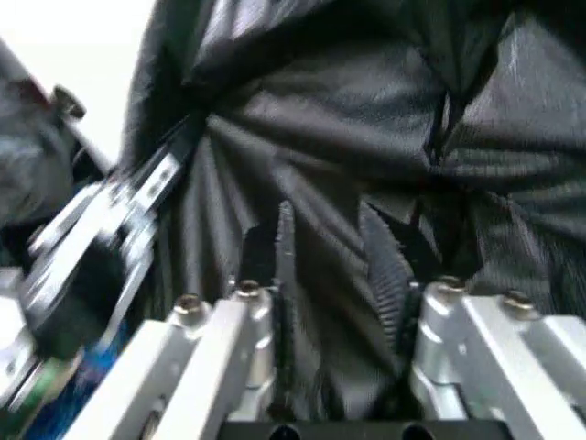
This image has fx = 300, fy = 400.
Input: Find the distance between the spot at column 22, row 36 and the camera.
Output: around 0.538 metres
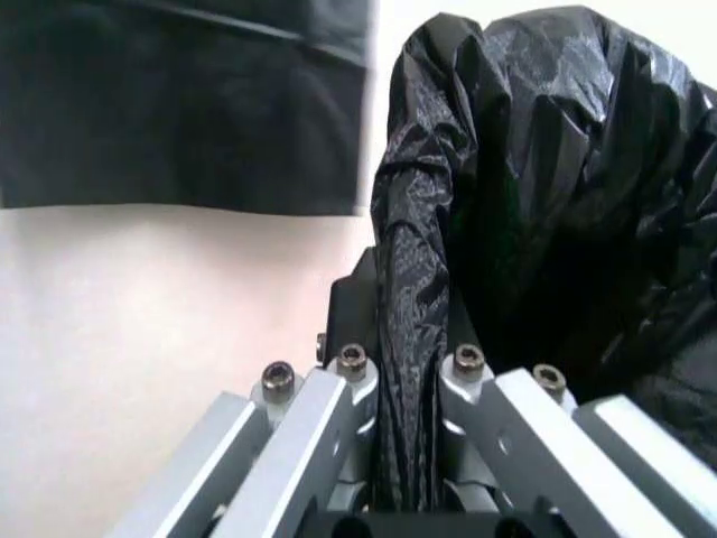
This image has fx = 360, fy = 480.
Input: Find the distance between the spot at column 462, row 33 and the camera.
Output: around 0.110 metres
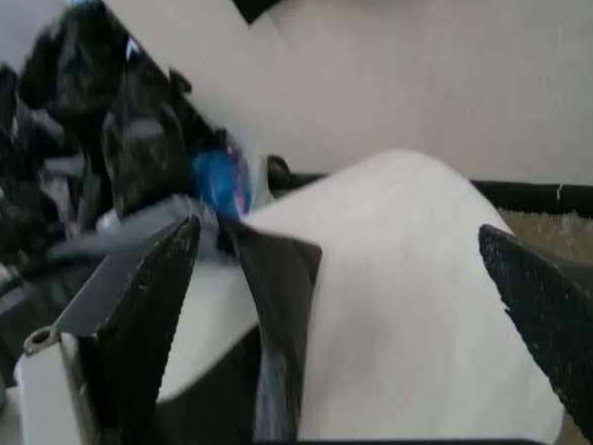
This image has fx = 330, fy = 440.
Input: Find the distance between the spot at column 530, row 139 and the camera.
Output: around 0.450 metres
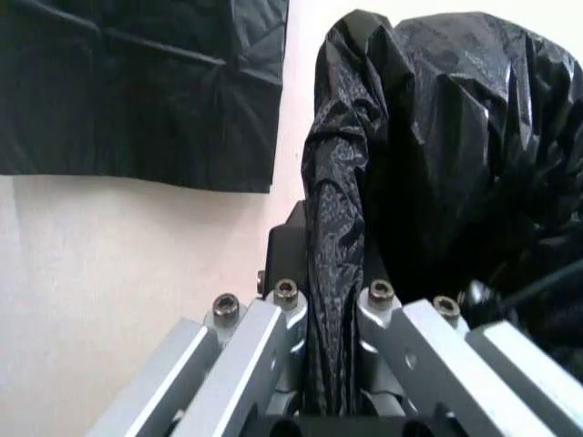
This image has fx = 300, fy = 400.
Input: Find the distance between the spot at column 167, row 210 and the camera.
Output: around 0.400 metres
